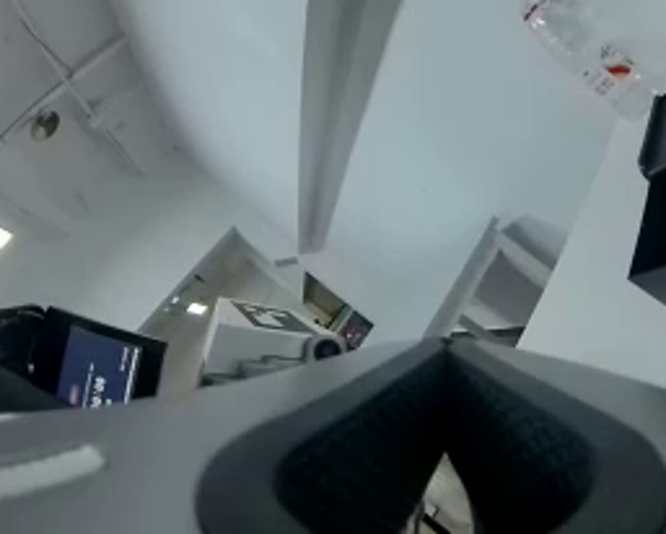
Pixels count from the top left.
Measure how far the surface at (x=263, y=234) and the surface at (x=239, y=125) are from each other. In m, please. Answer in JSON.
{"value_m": 1.9}
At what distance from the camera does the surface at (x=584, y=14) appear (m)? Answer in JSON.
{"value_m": 0.5}
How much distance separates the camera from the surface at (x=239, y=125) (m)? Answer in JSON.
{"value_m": 1.8}
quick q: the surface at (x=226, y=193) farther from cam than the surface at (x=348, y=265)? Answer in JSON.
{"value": true}
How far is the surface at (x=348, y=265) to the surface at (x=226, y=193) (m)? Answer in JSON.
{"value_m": 1.4}
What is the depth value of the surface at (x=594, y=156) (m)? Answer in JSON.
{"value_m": 0.7}
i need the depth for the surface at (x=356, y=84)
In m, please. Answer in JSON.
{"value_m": 1.1}
